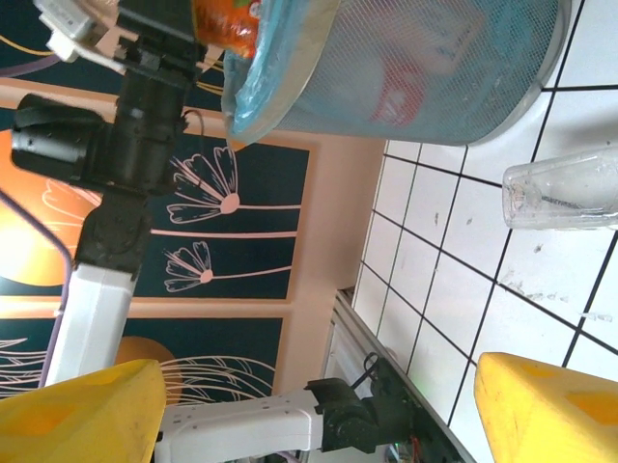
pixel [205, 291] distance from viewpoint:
73.8 centimetres
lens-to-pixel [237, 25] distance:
29.2 centimetres
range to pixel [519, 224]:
35.5 centimetres
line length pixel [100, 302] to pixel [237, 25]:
27.4 centimetres
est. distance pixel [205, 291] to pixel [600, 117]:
64.7 centimetres
